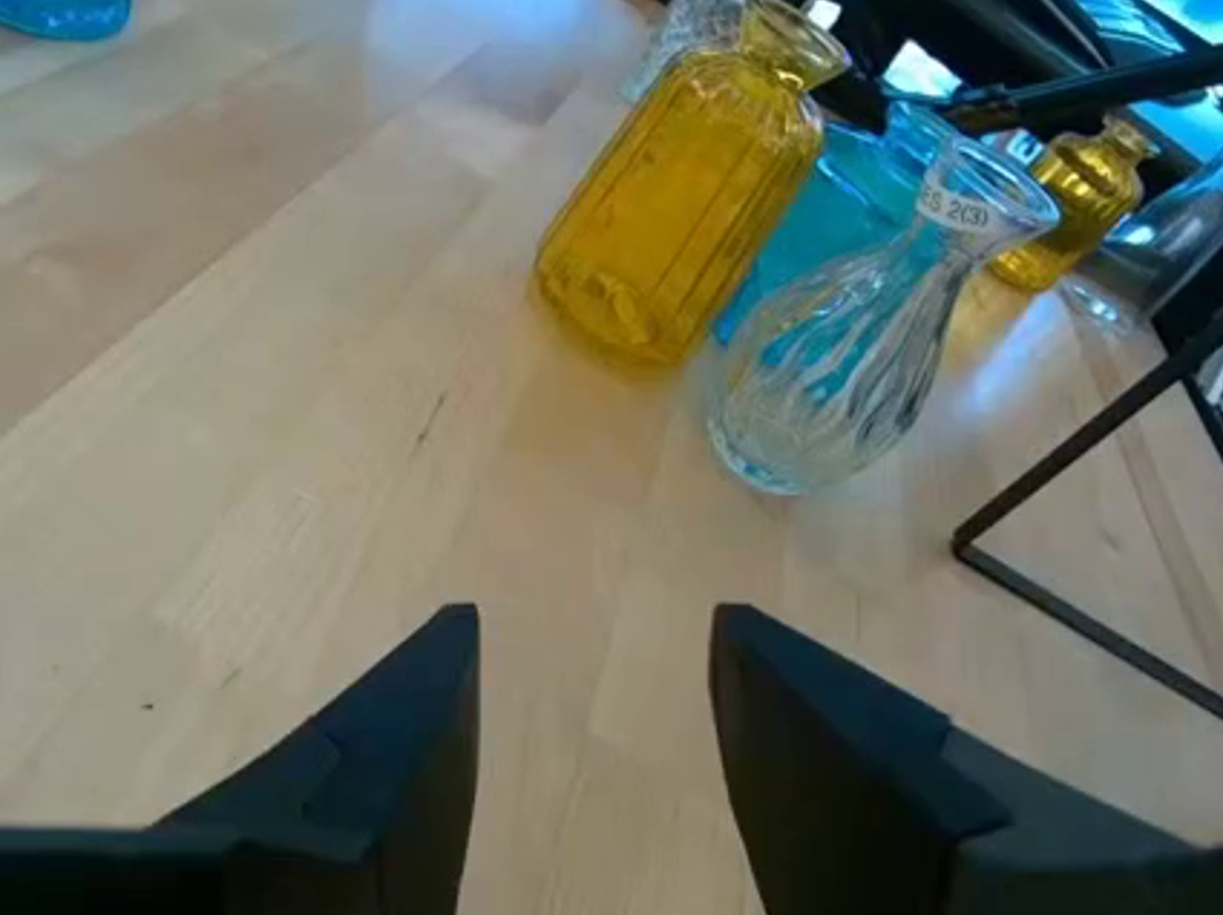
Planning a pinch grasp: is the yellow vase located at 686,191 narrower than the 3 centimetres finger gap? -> No.
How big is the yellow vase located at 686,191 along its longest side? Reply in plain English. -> It's 10.9 centimetres long.
